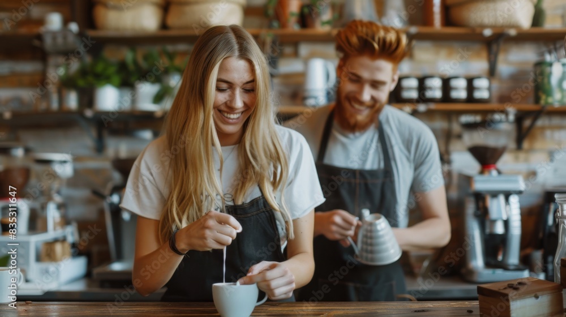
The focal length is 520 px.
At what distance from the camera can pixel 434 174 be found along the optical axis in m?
2.00

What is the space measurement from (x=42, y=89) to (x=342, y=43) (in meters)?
1.82

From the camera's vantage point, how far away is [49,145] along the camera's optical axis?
2.95 meters

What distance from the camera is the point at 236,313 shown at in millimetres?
1011

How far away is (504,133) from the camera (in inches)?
115

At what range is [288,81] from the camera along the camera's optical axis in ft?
9.62

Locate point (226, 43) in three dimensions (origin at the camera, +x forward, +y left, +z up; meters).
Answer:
(1.35, 0.15, 0.30)

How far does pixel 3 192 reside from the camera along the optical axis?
8.80ft

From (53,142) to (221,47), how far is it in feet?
6.54

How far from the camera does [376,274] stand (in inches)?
73.2

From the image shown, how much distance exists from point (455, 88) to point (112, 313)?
2.11m

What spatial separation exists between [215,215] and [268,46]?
1.77m

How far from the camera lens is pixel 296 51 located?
115 inches

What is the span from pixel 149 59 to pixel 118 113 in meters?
0.34

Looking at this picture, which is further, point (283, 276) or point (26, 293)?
point (26, 293)

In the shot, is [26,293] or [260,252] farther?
[26,293]

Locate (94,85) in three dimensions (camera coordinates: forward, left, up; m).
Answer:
(2.68, 0.98, 0.38)

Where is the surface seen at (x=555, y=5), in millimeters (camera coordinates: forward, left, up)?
(2912, -1534, 858)

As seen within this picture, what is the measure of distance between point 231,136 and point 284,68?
1.55m

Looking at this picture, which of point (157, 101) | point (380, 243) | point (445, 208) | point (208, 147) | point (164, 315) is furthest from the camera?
point (157, 101)

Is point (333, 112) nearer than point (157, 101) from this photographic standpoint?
Yes

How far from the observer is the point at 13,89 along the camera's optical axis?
2.97 m

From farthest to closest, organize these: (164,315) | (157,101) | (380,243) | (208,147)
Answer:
1. (157,101)
2. (380,243)
3. (208,147)
4. (164,315)
